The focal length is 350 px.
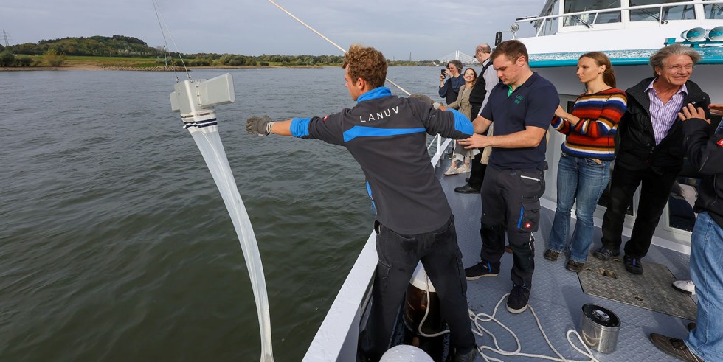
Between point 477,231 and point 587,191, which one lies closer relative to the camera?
point 587,191

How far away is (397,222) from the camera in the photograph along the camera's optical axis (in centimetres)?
187

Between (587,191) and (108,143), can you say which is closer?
(587,191)

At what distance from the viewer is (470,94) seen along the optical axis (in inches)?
188

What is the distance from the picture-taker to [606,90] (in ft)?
9.05

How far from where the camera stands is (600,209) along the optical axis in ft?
13.6

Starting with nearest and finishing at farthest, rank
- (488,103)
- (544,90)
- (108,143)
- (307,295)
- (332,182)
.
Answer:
(544,90)
(488,103)
(307,295)
(332,182)
(108,143)

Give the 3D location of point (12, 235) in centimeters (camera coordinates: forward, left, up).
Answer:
(667, 673, -105)

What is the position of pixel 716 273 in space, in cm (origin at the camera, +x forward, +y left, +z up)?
(191, -197, -51)

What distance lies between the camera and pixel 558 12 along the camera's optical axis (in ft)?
16.9

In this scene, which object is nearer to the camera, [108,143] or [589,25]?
[589,25]

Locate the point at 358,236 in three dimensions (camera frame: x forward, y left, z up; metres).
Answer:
(6.95, 0.07, -1.11)

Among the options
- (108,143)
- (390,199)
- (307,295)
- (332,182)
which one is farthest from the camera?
(108,143)

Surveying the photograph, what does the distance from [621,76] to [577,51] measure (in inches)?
22.8

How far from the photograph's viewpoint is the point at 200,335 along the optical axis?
439 centimetres

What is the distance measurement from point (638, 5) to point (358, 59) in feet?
15.6

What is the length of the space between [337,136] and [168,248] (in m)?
5.76

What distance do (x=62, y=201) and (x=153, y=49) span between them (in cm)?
854

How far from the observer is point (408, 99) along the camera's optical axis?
1813 millimetres

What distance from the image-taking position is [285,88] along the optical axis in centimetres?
3247

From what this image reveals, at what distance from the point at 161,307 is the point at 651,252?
600 centimetres

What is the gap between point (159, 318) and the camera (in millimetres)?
4668

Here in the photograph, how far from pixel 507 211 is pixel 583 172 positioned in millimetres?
938
